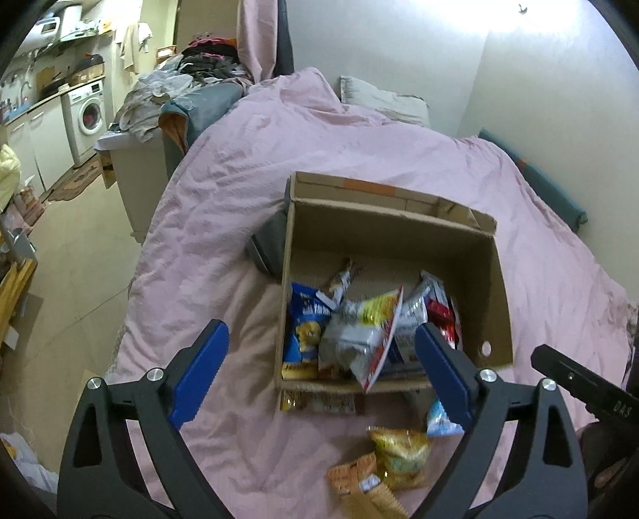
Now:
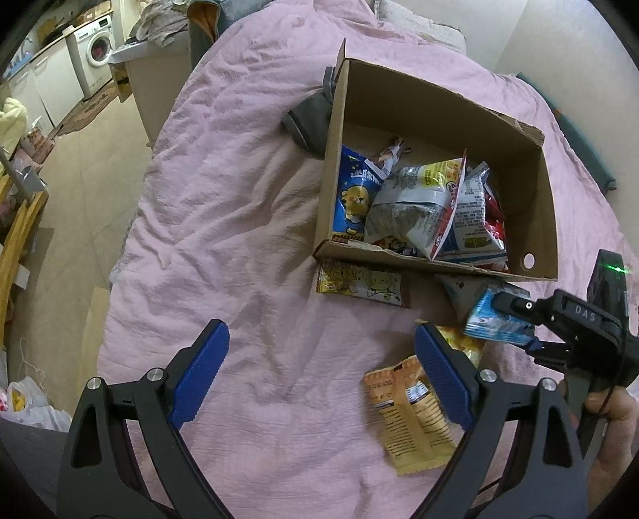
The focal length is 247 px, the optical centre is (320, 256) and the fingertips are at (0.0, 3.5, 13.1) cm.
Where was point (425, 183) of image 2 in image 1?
[363, 322]
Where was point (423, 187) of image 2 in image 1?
[361, 325]
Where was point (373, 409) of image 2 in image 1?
[336, 496]
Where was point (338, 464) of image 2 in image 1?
out of view
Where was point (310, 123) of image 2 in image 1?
[270, 249]
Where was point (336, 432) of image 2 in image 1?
[303, 514]
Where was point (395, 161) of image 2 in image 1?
[345, 288]
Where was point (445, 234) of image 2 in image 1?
[379, 368]
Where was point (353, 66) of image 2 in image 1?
[299, 208]
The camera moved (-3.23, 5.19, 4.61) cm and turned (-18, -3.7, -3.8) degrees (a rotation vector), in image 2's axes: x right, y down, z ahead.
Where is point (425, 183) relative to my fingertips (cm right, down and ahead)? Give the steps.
In image 1: (363, 322)
Lens distortion: too large to triangulate
Depth ≈ 18.0 cm
Right of the camera ≈ 8.5 cm
Down from the camera ≈ -5.9 cm
Offset = (right, down, depth) - fingertips = (8.5, -5.9, 18.0) - (0.0, 3.5, 13.1) = (8.5, -9.4, 4.9) cm
Would closing now pinch that exact spot? no
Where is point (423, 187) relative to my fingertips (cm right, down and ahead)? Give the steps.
In image 1: (361, 325)
Lens distortion: too large to triangulate
Depth ≈ 18.0 cm
Right of the camera ≈ 8.2 cm
Down from the camera ≈ -5.5 cm
Offset = (right, down, depth) - fingertips = (8.2, -5.5, 18.0) - (0.0, 3.5, 13.1) = (8.2, -9.0, 4.9) cm
Would closing now pinch that exact spot? no
